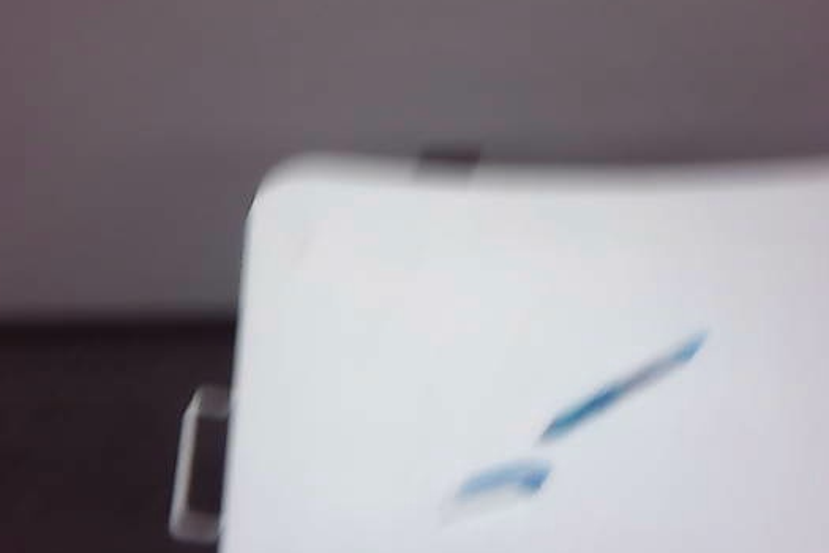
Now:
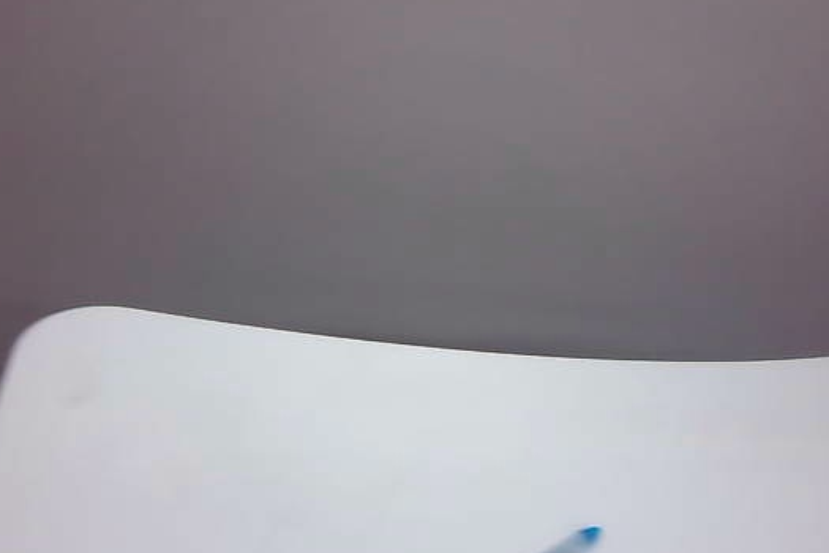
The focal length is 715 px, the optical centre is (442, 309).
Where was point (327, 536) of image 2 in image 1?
[494, 353]
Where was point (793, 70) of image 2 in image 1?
out of view
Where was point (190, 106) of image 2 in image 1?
out of view
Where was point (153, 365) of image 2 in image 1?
[355, 223]
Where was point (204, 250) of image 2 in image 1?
[373, 86]
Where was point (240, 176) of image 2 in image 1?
[399, 14]
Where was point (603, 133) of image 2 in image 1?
out of view
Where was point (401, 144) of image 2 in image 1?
out of view
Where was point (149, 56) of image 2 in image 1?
out of view
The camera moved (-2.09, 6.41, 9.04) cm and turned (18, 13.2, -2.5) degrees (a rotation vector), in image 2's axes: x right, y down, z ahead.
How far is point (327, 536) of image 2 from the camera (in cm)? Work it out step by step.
Match in image 1: (494, 353)
Lens distortion: small
Without the rotation = (494, 353) rotated by (-18, -13.2, 2.5) degrees = (317, 592)
Disparity in y = 592 − 536 = 56 px
Pixels from centre = 592 − 309 = 283 px
Depth = (focal length × move down − pixels from centre × move ahead) ÷ disparity = (715 × 6.41 − 283 × 9.04) ÷ 56 = (4583.15 − 2558.32) ÷ 56 = 2024.83 ÷ 56 = 36.2 cm
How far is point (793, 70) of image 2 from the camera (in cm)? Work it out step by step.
Match in image 1: out of view, so can't triangulate
Estimated depth ≈ 80.2 cm
